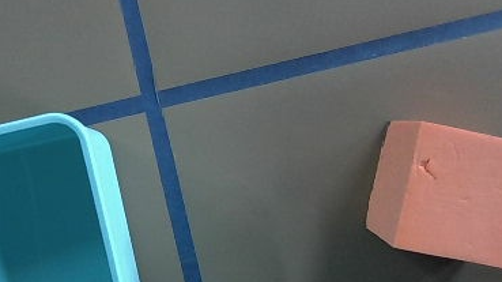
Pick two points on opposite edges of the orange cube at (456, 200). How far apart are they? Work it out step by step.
Real size ≈ 5.9 cm
Edges: (445, 256), (470, 132)
Size in pixels = sqrt((470 - 445)^2 + (256 - 132)^2) = 126 px
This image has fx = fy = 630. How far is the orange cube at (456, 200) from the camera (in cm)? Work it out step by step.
Depth = focal length * real size / size in pixels = 630 * 5.9 / 126 = 29.5 cm
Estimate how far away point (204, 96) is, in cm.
35.8
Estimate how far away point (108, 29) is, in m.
0.36
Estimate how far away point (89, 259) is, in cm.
36.6
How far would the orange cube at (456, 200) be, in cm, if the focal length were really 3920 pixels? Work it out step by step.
Depth = focal length * real size / size in pixels = 3920 * 5.9 / 126 = 183.6 cm
